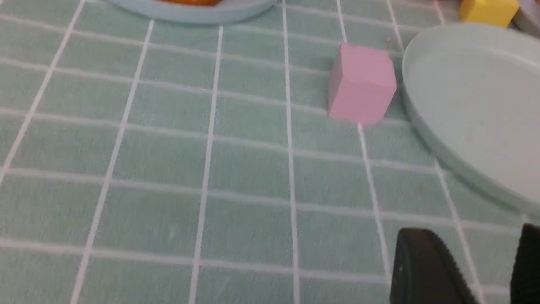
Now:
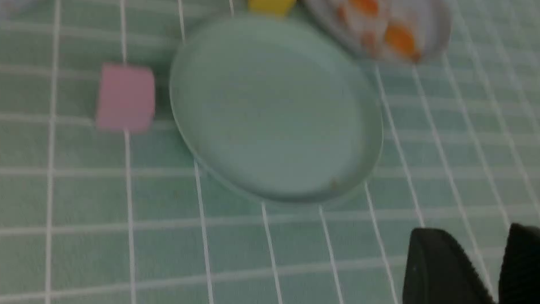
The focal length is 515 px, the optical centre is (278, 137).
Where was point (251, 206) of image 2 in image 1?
[509, 214]
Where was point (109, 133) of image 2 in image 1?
[342, 123]
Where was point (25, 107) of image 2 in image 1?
[262, 92]
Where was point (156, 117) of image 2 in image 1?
[390, 112]
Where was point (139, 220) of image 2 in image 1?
[385, 210]
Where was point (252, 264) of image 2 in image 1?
hidden
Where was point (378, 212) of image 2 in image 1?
out of view
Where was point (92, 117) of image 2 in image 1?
[326, 107]
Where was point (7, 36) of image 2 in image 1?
[242, 35]
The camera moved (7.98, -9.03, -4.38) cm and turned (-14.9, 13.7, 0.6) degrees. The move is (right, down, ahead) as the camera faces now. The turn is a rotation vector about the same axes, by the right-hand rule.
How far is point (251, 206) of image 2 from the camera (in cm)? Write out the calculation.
In image 1: (509, 214)
Lens distortion: small
Without the rotation = (509, 214) rotated by (14.9, -13.7, -0.6) degrees = (372, 76)
Parallax in y = 76 - 206 = -130 px
Pixels from centre = 76 - 137 = -61 px
Depth = (focal length * move down - pixels from centre * move ahead) / parallax = (515 * (-9.03) - (-61) * (-4.38)) / (-130) = (-4650.45 - 267.18) / (-130) = -4917.63 / (-130) = 37.8 cm
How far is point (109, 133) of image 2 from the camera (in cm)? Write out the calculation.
In image 1: (342, 123)
Lens distortion: small
Without the rotation = (342, 123) rotated by (14.9, -13.7, -0.6) degrees = (217, -16)
Parallax in y = -16 - 133 = -149 px
Pixels from centre = -16 - 137 = -153 px
Depth = (focal length * move down - pixels from centre * move ahead) / parallax = (515 * (-9.03) - (-153) * (-4.38)) / (-149) = (-4650.45 - 670.14) / (-149) = -5320.59 / (-149) = 35.7 cm
